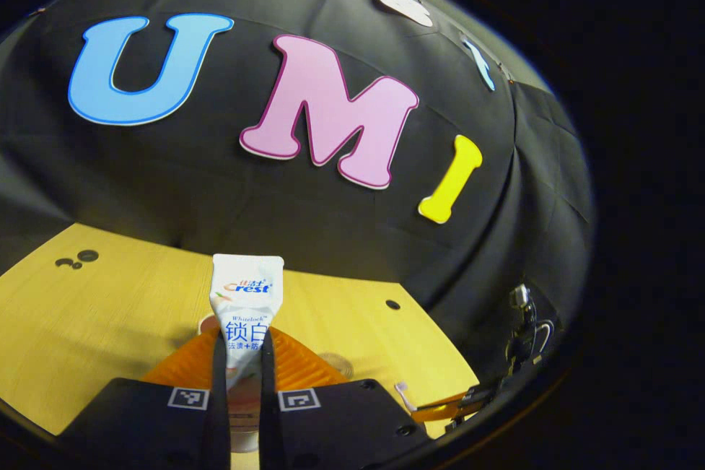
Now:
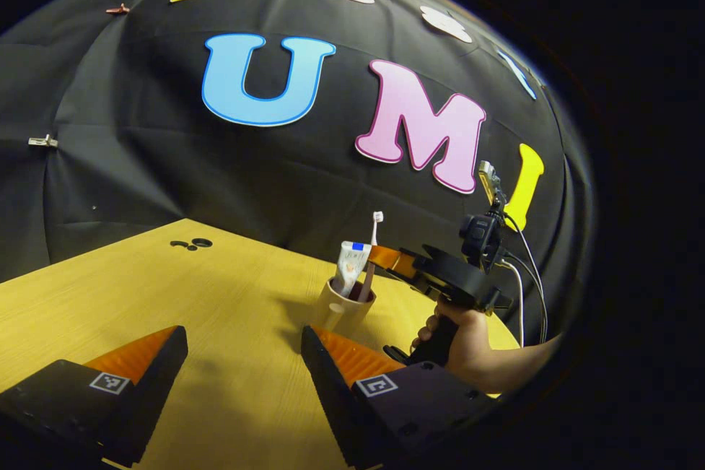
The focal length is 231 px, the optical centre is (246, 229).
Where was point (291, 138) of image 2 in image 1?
[167, 137]
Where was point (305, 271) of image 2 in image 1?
[195, 277]
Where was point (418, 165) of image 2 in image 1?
[320, 160]
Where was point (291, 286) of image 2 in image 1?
[177, 301]
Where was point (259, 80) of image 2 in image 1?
[131, 70]
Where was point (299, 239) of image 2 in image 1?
[190, 238]
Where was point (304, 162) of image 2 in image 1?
[180, 162]
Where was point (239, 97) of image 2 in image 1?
[105, 92]
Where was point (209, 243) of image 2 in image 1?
[95, 255]
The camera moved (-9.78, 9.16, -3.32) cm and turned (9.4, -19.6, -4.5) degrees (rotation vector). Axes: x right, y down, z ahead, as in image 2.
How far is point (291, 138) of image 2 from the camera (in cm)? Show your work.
Match in image 1: (167, 137)
Lens distortion: too large to triangulate
Depth by eye ≈ 47.7 cm
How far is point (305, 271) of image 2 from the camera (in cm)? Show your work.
Match in image 1: (195, 277)
Lens distortion: too large to triangulate
Depth by eye ≈ 48.8 cm
